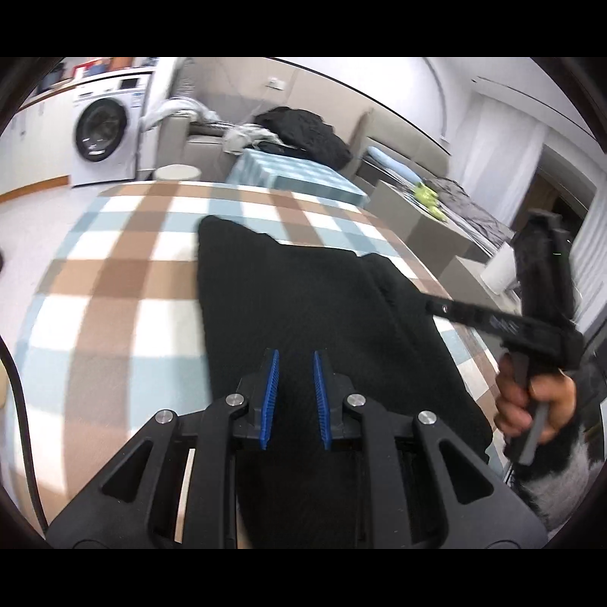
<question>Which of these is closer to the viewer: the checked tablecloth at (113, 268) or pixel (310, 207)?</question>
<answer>The checked tablecloth at (113, 268) is closer.</answer>
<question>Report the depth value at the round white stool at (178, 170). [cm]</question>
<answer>The depth is 115.1 centimetres.</answer>
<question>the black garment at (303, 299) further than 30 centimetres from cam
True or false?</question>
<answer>False.</answer>
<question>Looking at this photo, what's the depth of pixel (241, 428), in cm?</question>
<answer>Its depth is about 6.6 centimetres.</answer>
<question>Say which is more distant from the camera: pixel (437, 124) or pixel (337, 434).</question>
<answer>I think pixel (437, 124).</answer>
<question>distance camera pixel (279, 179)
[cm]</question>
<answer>Looks like 96.5 centimetres.</answer>
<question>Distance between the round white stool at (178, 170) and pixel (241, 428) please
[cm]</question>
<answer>I'd say 153.3 centimetres.</answer>
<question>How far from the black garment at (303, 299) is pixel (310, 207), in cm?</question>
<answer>Close to 32.2 centimetres.</answer>
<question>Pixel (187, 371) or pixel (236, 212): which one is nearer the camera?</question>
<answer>Pixel (187, 371) is the nearer one.</answer>
